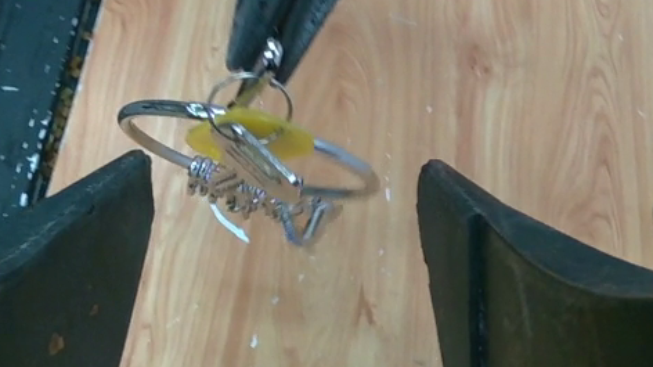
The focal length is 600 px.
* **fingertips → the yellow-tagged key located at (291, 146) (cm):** 0.9
